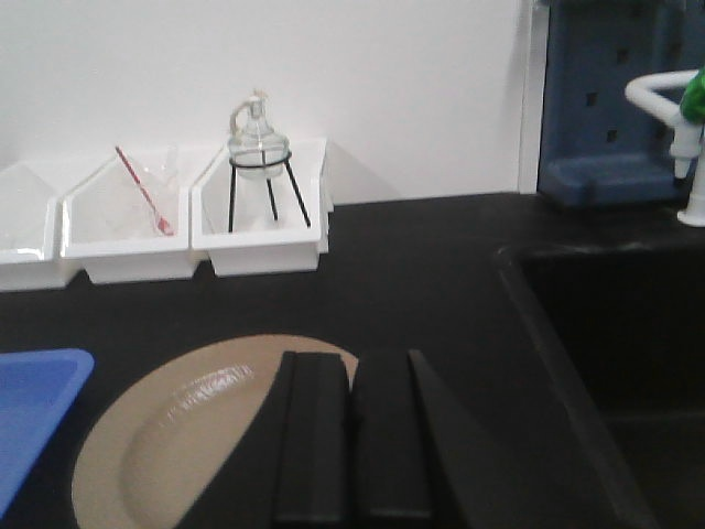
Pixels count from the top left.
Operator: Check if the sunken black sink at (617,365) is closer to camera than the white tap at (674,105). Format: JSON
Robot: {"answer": false}
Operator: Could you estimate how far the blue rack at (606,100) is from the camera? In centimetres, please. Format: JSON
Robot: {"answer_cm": 74.4}
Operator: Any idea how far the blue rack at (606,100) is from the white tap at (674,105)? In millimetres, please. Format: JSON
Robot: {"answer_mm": 248}
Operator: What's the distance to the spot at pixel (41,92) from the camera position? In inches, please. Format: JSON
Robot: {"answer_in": 31.0}
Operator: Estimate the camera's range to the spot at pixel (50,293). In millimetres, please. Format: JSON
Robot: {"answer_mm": 687}
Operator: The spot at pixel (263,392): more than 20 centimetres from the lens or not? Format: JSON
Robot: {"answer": true}
